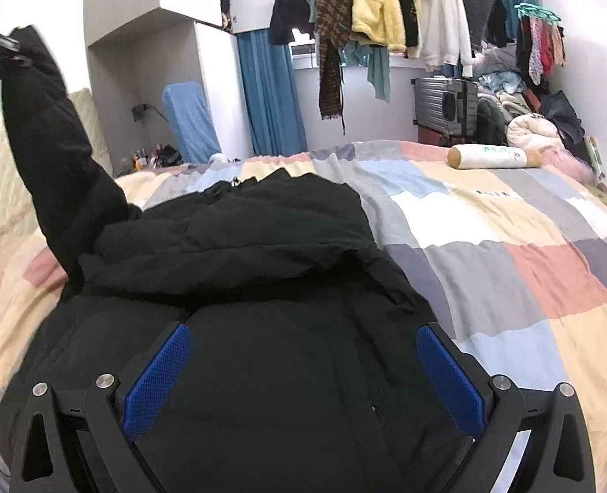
black padded jacket position in the image = (x=259, y=261)
sensor-to-spot at pixel (x=138, y=365) distance = 0.075 metres
the patchwork bed cover at (x=500, y=251) camera range = 0.363 metres
cylindrical pillow position in the image = (x=493, y=157)
depth reading for the spot at pixel (x=313, y=402) = 0.198 metres
